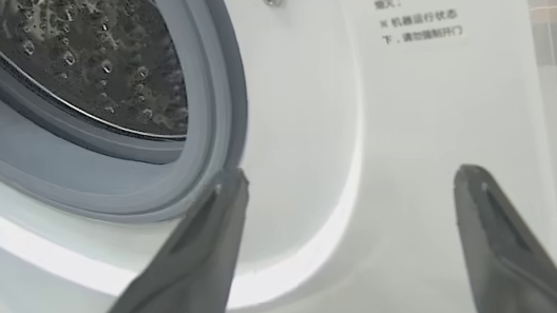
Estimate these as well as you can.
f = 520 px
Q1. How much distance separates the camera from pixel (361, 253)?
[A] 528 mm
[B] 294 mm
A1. B

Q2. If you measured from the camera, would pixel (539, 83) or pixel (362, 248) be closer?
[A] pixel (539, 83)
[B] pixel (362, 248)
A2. A

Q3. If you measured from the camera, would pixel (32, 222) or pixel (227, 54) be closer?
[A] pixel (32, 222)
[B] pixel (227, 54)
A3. B

